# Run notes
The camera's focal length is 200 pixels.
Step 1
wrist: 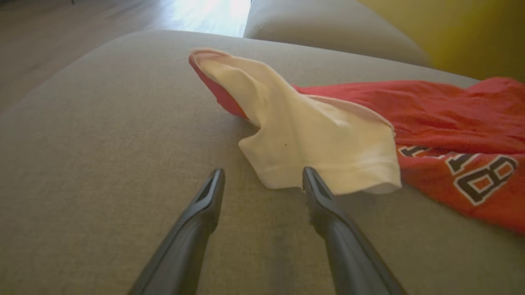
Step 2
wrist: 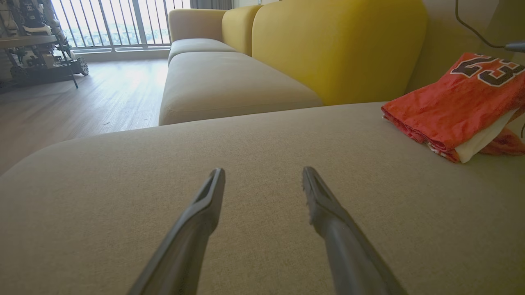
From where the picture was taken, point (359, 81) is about 70 cm away.
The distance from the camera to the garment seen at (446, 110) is 34 cm.
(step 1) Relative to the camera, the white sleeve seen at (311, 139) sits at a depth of 12 cm.
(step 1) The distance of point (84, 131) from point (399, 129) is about 27 cm.
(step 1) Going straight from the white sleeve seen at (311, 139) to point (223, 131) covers 8 cm.
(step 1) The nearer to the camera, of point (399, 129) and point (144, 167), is point (144, 167).
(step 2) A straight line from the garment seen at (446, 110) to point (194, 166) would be 44 cm long.
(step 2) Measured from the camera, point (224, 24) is 224 cm away.
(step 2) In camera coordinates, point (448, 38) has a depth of 60 cm.
